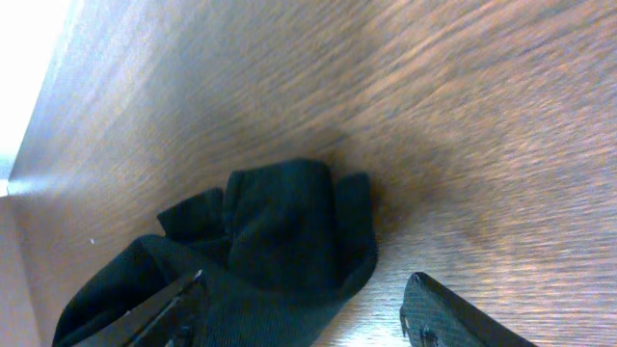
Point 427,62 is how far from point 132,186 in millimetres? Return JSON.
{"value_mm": 263}
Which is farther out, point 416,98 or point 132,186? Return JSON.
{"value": "point 132,186"}
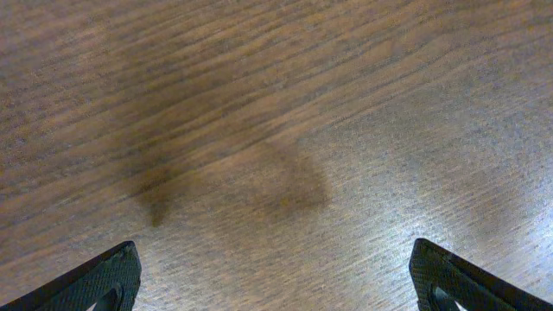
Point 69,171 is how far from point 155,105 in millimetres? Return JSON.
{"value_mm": 41}
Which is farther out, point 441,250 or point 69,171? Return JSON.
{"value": "point 69,171"}
